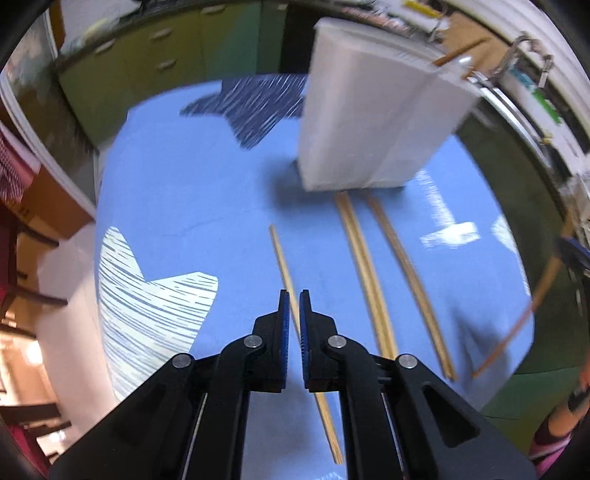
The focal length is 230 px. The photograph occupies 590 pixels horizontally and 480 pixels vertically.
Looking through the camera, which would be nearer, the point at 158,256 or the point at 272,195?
the point at 158,256

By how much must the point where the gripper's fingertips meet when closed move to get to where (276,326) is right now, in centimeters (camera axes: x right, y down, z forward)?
(-0.7, 0.1, -3.9)

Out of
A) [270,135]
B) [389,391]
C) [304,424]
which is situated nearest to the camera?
[389,391]

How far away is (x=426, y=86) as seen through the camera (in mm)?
108

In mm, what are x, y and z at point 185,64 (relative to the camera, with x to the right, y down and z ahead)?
(-669, -1099, 969)

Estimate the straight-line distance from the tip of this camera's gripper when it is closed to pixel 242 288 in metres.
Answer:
0.070

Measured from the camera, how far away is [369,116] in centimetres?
13.9

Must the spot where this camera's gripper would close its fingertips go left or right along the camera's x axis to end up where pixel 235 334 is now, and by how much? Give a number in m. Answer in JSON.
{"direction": "left", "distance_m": 0.047}

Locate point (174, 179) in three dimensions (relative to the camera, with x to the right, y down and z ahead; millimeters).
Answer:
(-131, -69, 220)

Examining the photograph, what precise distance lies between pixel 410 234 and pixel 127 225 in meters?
0.310

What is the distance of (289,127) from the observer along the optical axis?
0.268 metres

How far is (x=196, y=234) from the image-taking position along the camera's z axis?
0.200 meters

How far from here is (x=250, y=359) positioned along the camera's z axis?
7.4 centimetres

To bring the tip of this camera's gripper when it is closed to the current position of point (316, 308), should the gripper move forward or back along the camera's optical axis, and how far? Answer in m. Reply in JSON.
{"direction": "forward", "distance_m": 0.057}

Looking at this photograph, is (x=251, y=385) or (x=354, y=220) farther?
(x=354, y=220)

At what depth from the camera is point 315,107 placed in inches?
5.91

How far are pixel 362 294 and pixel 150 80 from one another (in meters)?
1.552

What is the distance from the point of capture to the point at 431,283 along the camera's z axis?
209 mm

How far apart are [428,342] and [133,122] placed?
0.492 meters

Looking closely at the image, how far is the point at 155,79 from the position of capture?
36.23 inches

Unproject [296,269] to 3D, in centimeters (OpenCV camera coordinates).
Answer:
(0.3, 2.4, 19.8)

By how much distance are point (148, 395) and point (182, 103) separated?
0.371 metres

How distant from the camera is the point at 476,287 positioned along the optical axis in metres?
0.215

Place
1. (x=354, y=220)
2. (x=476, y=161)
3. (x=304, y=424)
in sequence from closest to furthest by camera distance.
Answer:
1. (x=304, y=424)
2. (x=354, y=220)
3. (x=476, y=161)

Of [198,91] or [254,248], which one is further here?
[198,91]

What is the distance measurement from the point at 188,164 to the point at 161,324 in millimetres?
173

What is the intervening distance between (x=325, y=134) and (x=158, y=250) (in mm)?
178
